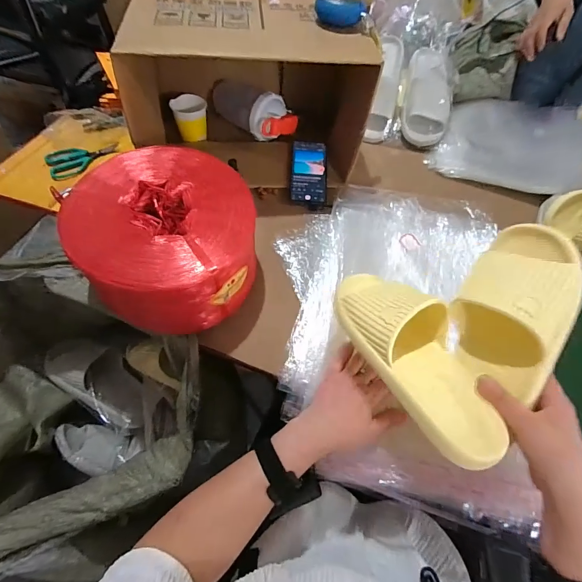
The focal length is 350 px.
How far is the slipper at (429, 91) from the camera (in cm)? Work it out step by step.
Edges: (434, 48), (420, 149)
Physical span across the line of sight ≈ 24.7 cm
Apparent span = √((434 - 420)² + (149 - 48)²) = 102 px
Distance from the camera = focal length · physical span / apparent span = 350 · 24.7 / 102 = 84.8 cm
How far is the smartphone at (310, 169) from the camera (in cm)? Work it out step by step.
Edges: (310, 142), (307, 203)
Physical span across the line of sight ≈ 12.8 cm
Apparent span = √((310 - 307)² + (203 - 142)²) = 61 px
Distance from the camera = focal length · physical span / apparent span = 350 · 12.8 / 61 = 73.4 cm
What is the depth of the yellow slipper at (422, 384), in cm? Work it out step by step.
Edges: (351, 275), (500, 460)
Physical span across the line of sight ≈ 28.0 cm
Apparent span = √((500 - 351)² + (460 - 275)²) = 238 px
Distance from the camera = focal length · physical span / apparent span = 350 · 28.0 / 238 = 41.2 cm
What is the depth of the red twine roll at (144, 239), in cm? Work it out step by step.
Edges: (57, 227), (255, 227)
Physical span across the line of sight ≈ 31.7 cm
Apparent span = 255 - 57 = 198 px
Distance from the camera = focal length · physical span / apparent span = 350 · 31.7 / 198 = 56.0 cm
